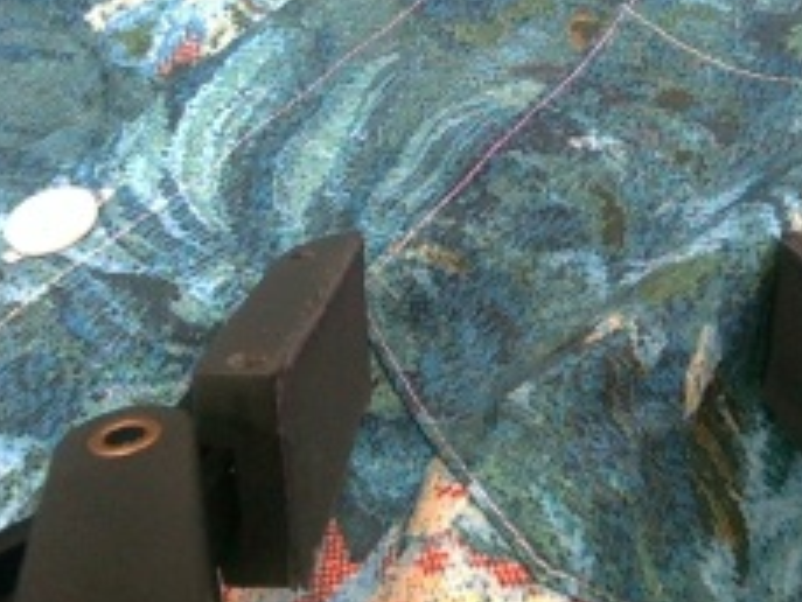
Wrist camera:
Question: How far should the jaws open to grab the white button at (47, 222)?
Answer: 1.4 centimeters.

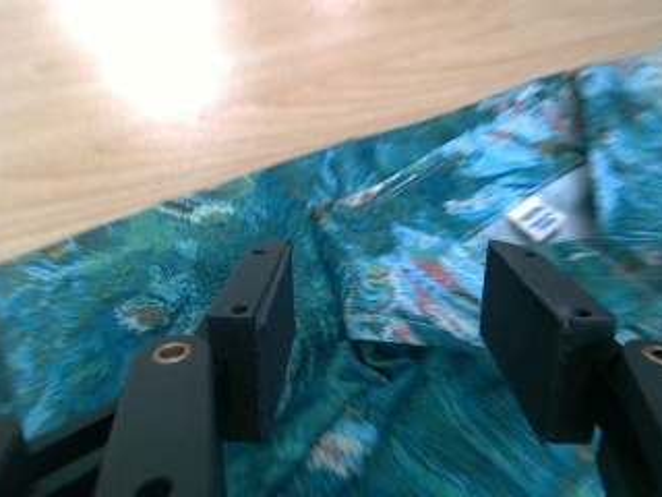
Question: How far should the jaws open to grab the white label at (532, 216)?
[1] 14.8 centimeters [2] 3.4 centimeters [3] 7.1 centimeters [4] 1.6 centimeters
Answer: 4

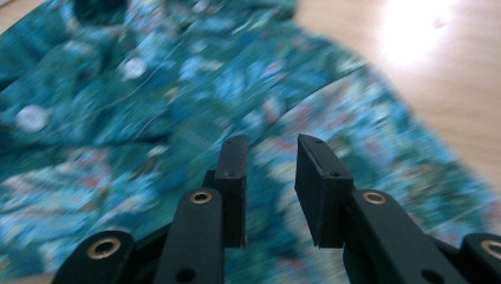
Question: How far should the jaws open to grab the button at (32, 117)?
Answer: 1.9 centimeters.

